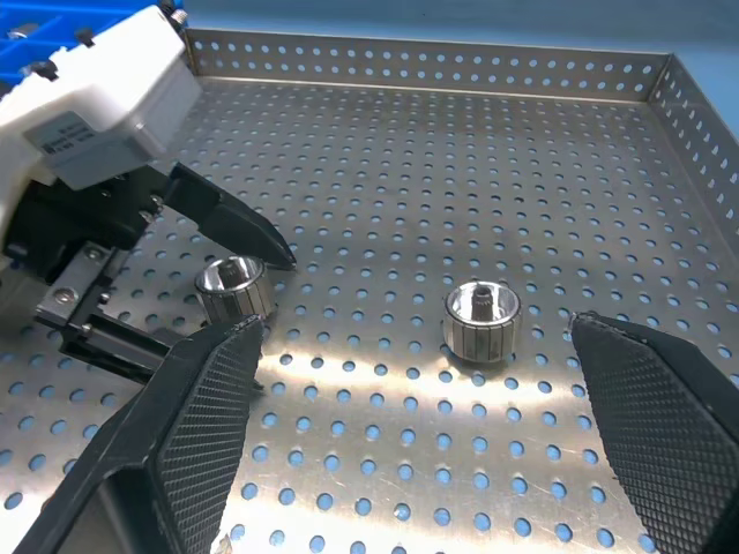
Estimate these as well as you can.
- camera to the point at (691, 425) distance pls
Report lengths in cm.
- 6.5 cm
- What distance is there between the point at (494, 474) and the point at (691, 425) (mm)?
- 149 mm
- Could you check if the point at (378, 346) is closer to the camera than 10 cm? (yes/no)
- no
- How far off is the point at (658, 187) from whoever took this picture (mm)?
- 330 mm
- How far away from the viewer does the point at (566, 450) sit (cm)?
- 20.4 cm
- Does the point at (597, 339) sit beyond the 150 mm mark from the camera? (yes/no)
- no
